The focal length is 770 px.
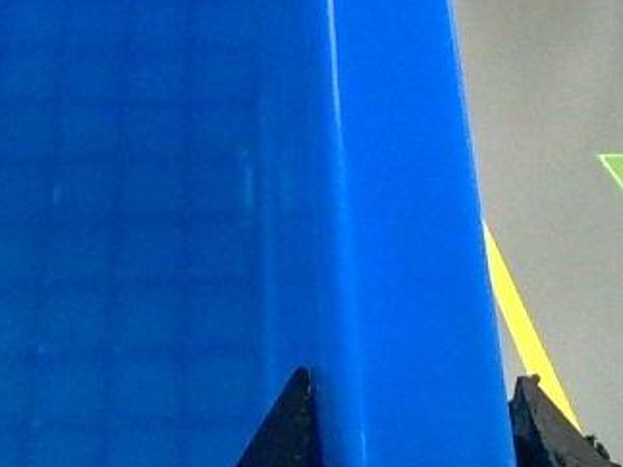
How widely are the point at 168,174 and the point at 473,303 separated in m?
0.182

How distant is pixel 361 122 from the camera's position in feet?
0.265

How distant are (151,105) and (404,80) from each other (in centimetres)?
18.3

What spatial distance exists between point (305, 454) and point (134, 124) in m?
0.191

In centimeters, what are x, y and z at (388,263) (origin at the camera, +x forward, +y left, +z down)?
(7.6, -0.8, 0.3)

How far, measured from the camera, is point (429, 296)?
7.5cm

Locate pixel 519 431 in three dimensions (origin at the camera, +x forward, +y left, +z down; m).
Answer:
(0.079, -0.021, 0.020)

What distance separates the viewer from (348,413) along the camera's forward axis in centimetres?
7.3

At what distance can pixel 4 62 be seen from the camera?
254mm

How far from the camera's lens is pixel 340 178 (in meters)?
0.079

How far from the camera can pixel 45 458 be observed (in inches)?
8.38

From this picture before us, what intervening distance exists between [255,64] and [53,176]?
7.5 centimetres

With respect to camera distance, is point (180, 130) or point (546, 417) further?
point (180, 130)

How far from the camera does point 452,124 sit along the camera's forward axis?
0.265 feet

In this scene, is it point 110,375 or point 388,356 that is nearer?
point 388,356

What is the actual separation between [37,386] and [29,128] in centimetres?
8.2

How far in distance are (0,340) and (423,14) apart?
0.588 ft

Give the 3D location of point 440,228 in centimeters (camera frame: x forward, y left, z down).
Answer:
(7.7, -1.3, -0.1)

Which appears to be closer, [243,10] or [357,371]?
[357,371]

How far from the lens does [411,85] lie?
0.083 meters

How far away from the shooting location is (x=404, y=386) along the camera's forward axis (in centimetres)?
7.2
